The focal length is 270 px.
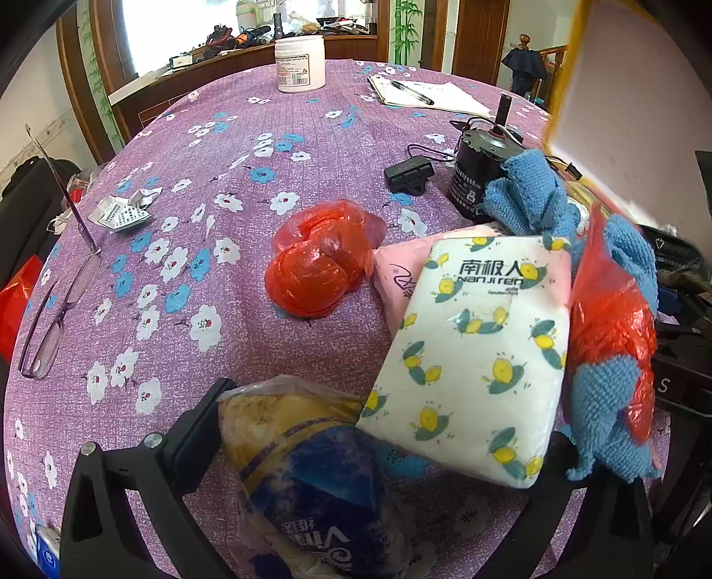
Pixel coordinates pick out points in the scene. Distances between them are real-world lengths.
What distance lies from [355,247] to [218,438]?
0.095m

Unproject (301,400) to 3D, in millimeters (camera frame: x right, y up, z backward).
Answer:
(-16, -31, -79)

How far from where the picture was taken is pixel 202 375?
113mm

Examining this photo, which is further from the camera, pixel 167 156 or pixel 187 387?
pixel 167 156

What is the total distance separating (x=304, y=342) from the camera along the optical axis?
122mm

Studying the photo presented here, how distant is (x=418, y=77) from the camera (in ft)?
1.398

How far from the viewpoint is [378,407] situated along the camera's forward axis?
75 mm

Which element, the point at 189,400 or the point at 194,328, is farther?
the point at 194,328

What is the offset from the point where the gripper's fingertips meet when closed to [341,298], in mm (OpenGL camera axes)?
(-6, 36, -4)

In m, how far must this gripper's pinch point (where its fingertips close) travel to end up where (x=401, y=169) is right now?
0.142

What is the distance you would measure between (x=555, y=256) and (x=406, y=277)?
0.061m

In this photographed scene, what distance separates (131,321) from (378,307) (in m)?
0.149

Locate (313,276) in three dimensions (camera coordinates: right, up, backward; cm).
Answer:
(-1.7, 1.0, -10.9)

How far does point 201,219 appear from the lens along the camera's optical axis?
17.1 centimetres

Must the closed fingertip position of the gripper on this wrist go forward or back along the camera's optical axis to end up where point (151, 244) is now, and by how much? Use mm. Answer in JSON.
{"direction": "forward", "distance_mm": 32}

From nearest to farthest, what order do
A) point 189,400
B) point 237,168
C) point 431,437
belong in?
point 431,437 < point 189,400 < point 237,168

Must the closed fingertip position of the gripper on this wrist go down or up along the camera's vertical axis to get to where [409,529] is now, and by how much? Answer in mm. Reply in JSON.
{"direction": "down", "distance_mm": 54}

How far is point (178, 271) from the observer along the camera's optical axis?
0.485 feet

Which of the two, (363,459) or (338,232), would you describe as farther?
(338,232)

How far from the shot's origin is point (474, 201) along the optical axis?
15.5cm

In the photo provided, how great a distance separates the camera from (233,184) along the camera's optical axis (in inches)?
6.98

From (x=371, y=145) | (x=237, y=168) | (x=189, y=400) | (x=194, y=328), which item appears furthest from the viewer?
(x=371, y=145)

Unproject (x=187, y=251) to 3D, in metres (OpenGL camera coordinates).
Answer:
(-0.112, 0.033, -0.156)

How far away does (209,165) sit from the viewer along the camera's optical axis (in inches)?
8.68

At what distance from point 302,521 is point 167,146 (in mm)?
422

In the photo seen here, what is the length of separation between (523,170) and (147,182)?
338 mm

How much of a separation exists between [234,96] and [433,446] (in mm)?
566
